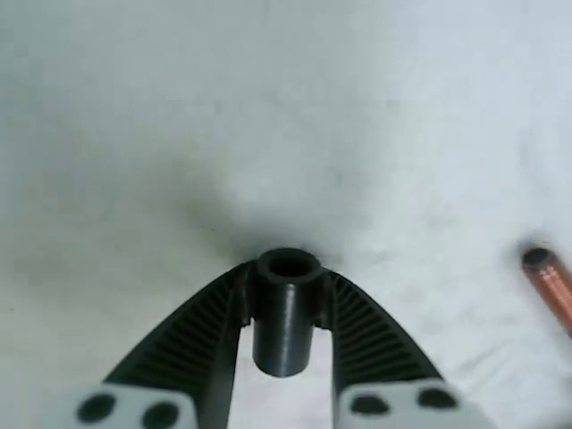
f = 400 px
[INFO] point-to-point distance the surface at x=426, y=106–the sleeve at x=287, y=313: 7.0 cm
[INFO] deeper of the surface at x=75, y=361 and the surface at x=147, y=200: the surface at x=75, y=361
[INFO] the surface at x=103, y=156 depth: 11.7 cm
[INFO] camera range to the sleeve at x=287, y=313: 11.9 cm
